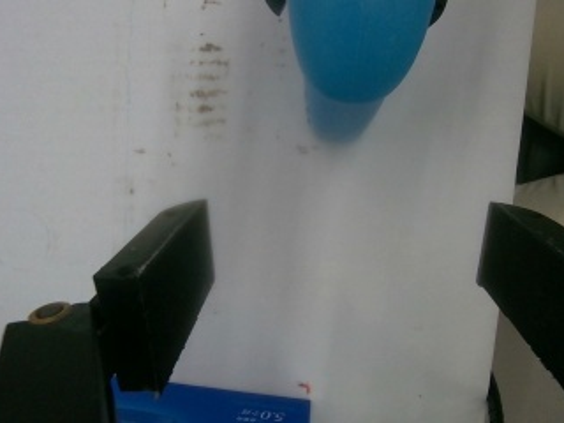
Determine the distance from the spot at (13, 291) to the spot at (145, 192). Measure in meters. 0.137 meters
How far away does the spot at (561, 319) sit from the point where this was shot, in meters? 0.071 meters
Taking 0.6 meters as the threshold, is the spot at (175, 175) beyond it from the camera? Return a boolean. false
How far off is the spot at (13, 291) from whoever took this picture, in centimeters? 31.9 centimeters
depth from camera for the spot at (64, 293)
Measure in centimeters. 31.5 centimeters
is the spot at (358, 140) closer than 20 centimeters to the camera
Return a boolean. false
